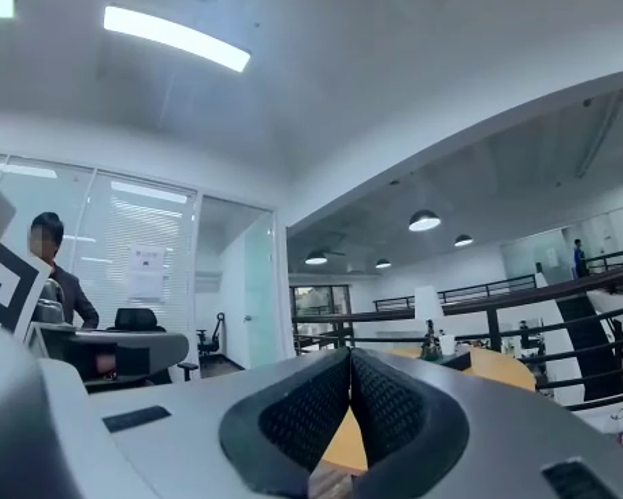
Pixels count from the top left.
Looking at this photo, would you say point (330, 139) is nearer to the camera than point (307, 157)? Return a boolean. true
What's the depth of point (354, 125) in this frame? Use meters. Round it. 2.0
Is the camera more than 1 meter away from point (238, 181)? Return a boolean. true
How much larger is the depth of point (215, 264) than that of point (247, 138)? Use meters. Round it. 2.3
